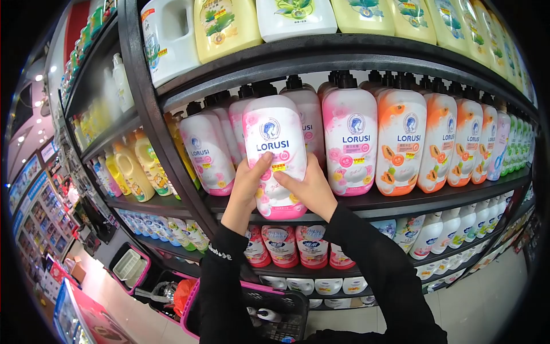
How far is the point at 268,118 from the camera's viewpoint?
0.903ft

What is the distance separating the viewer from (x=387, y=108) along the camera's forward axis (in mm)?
240

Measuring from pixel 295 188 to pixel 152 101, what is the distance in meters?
0.322

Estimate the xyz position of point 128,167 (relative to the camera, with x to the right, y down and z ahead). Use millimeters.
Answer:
(-498, -26, 432)

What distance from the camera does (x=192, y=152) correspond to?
380 millimetres

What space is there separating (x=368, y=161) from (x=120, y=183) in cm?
89.6

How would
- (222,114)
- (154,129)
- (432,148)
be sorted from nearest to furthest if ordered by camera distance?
1. (432,148)
2. (154,129)
3. (222,114)

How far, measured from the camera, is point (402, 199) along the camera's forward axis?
0.318 m

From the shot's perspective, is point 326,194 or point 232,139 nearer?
point 326,194

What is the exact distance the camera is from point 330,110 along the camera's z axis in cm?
27.4

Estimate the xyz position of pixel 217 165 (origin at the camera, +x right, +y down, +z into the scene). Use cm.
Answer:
(-13.8, -2.3, 39.3)

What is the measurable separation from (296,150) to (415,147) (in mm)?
226

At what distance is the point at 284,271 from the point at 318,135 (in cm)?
55.1

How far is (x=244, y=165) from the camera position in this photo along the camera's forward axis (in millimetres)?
318

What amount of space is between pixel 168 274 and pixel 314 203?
1.229 m

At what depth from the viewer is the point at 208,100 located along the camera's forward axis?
0.403 m

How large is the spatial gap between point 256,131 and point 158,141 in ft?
0.740

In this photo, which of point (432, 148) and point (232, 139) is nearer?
point (432, 148)

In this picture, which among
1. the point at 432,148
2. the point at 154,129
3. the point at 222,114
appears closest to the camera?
the point at 432,148

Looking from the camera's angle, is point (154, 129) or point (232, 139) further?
point (232, 139)

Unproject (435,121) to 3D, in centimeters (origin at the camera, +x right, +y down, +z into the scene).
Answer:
(29.6, -10.0, 21.7)

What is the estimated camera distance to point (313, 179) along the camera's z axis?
0.283m

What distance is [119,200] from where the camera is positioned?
621 mm
